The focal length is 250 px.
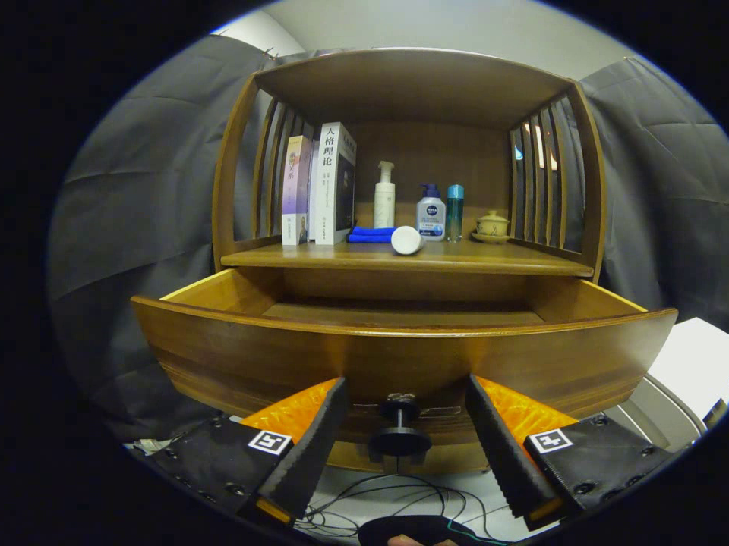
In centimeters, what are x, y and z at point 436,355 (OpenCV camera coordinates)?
(3.6, 4.9, 11.9)

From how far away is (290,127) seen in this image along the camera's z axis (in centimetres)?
43.1

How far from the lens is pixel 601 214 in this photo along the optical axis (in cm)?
19.7

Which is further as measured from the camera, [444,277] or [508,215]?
[508,215]

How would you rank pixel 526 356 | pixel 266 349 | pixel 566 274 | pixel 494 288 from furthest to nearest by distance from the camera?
1. pixel 494 288
2. pixel 566 274
3. pixel 266 349
4. pixel 526 356

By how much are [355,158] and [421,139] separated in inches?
7.16

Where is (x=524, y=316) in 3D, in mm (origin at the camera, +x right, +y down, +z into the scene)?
(266, 84, 350)

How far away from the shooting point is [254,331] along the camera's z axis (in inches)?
5.23

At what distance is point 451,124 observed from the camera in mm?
502

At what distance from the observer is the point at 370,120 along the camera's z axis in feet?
1.734

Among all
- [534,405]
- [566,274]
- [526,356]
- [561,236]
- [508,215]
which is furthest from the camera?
[508,215]

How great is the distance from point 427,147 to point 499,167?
190 mm

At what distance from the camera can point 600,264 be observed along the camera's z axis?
0.692ft

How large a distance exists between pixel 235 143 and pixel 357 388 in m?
0.390

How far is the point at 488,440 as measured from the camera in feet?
0.251

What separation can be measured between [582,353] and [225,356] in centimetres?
23.9

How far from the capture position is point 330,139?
372 millimetres

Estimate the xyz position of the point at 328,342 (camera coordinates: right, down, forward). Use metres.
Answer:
(-0.020, 0.041, 0.126)

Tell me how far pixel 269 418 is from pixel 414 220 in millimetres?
554

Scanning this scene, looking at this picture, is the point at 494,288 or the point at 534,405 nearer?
the point at 534,405

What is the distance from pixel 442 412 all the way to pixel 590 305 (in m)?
0.236

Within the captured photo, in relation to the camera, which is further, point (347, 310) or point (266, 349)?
point (347, 310)

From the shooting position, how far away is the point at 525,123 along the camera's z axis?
0.373m
